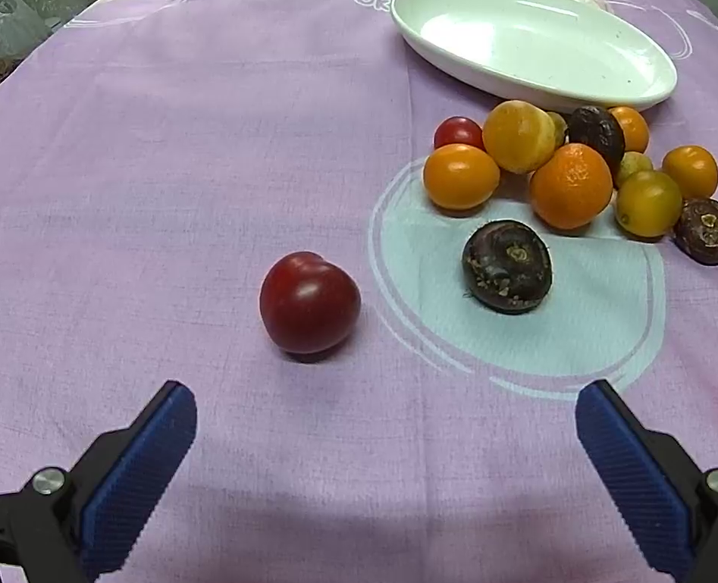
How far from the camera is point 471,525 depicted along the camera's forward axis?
0.476ft

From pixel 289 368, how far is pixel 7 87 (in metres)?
0.407

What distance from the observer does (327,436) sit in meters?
0.168

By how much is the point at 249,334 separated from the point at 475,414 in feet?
0.321

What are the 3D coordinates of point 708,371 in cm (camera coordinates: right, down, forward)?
(16.4, 4.3, 17.4)

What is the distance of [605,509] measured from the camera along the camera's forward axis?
0.143 meters

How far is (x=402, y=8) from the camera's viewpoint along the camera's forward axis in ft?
1.110

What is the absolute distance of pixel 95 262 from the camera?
0.215m

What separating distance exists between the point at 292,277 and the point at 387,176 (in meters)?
0.108

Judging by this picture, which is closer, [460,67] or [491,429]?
[491,429]

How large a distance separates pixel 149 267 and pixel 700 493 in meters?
0.228

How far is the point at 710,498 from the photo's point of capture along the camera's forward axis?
0.058 meters

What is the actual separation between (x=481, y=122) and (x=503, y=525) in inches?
9.41

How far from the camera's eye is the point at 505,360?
0.185 m

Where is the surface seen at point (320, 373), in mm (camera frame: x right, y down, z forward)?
(-15, 33, 183)

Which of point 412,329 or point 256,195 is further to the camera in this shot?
point 256,195

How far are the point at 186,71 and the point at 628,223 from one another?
0.335 m

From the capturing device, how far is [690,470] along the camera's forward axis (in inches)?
2.65

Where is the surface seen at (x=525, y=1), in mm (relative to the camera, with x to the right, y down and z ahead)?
(170, -297, 392)

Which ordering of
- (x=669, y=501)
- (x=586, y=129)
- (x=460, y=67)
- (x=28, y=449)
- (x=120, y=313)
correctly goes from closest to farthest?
(x=669, y=501), (x=28, y=449), (x=120, y=313), (x=586, y=129), (x=460, y=67)

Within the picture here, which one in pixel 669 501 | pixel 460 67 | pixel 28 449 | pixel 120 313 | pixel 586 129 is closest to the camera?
pixel 669 501

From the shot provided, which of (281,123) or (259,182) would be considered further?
(281,123)

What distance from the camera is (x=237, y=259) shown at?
217mm
